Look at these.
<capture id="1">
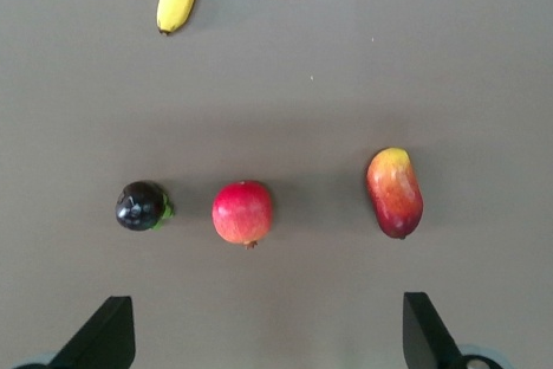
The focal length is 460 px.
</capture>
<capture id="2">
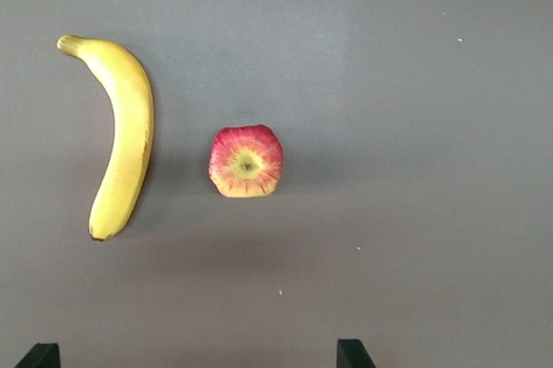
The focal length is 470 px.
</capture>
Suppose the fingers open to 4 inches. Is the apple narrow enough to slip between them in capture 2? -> Yep
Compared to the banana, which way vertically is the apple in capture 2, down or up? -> Down
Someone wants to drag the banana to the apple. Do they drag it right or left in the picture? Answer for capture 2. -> Right
